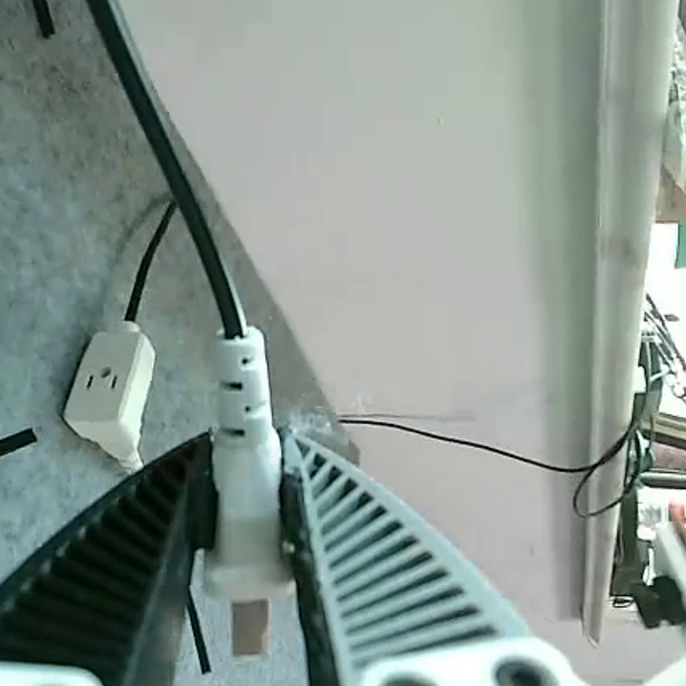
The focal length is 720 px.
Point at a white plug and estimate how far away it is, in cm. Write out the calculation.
Position in the image: (109, 387)
Endpoints: (71, 389), (145, 398)
Size in pixels = √((145 - 71)² + (398 - 389)²) = 75 px
Actual size ≈ 3.2 cm
Depth = focal length · actual size / size in pixels = 720 · 3.2 / 75 = 30.7 cm
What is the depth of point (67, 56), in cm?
34.1
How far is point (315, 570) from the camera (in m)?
0.095
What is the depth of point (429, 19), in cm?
37.2
